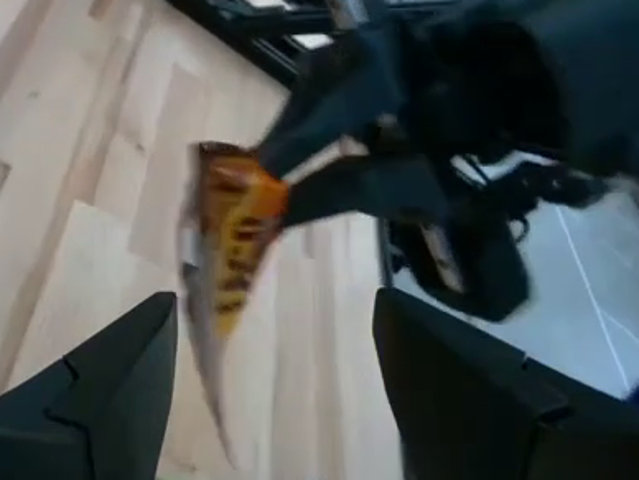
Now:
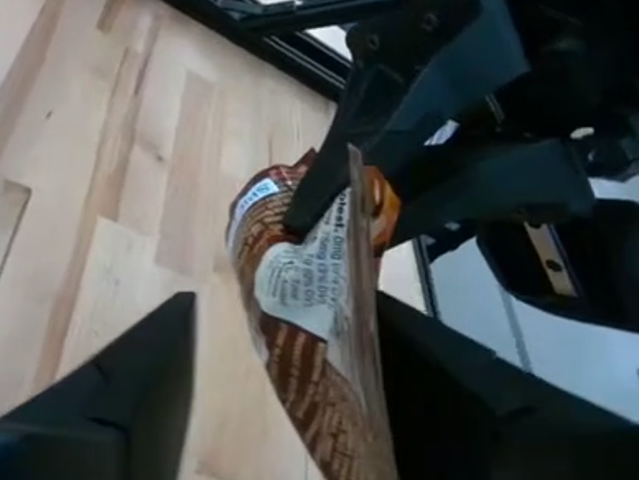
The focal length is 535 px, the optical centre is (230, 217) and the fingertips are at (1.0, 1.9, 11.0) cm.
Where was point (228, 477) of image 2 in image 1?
[180, 459]
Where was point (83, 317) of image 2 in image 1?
[52, 296]
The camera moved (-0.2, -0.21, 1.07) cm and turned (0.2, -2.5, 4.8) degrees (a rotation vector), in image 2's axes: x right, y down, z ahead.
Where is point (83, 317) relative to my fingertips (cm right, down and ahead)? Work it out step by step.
Match in image 1: (52, 296)
Lens distortion: small
With the camera's turn undone = (52, 296) rotated by (-0.2, 2.5, -4.8) degrees = (85, 310)
Disparity in y = 310 - 317 = -7 px, too small to triangulate
Depth by eye ≈ 30.7 cm
Right of the camera = (x - centre x) * depth / focal length = (83 - 230) * 30.7 / 535 = -8.4 cm
Down from the camera = (y - centre y) * depth / focal length = (317 - 217) * 30.7 / 535 = 5.7 cm
Offset = (right, down, depth) - fingertips = (-8.4, 5.7, 30.7) - (1.0, 1.9, 11.0) = (-9.4, 3.8, 19.7) cm
Between the fingers? no
